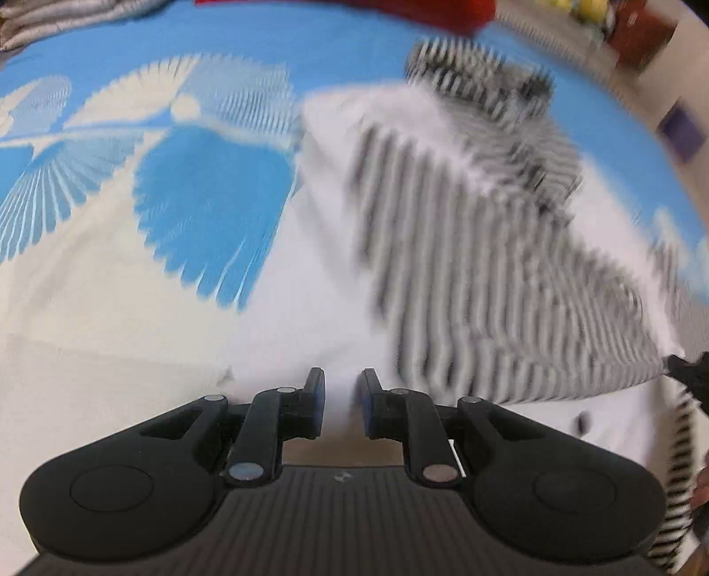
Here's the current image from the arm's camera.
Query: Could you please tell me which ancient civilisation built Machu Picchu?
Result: Machu Picchu was built by the Inca in the fifteenth century.
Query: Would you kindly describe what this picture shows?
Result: A black two-fingered gripper is held over a white and grey-striped piece of fabric lying on a blue-and-cream patterned cloth, with another black gripper partly visible at the right edge.
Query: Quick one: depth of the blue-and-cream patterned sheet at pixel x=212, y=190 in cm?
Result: 22.4cm
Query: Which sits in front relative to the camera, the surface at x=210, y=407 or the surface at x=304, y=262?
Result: the surface at x=210, y=407
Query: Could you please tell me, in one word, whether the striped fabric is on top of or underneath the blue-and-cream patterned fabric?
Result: Above
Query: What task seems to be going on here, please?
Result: Folding or arranging a garment
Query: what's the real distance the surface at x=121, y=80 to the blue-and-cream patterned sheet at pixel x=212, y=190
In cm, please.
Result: 25.6cm
